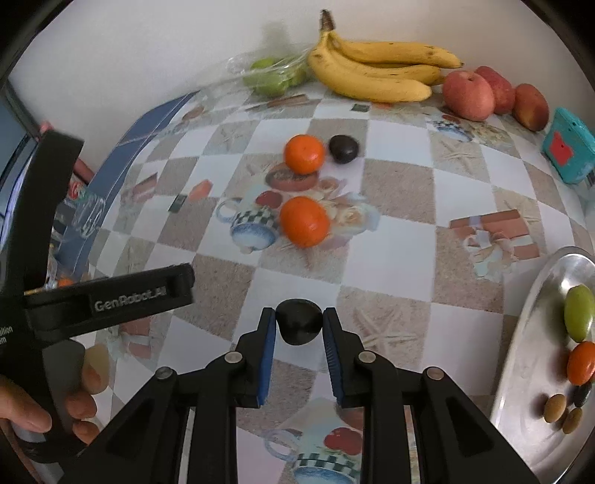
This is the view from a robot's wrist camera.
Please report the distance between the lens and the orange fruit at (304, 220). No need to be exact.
approx. 15 cm

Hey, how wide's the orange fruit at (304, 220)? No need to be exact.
approx. 3 cm

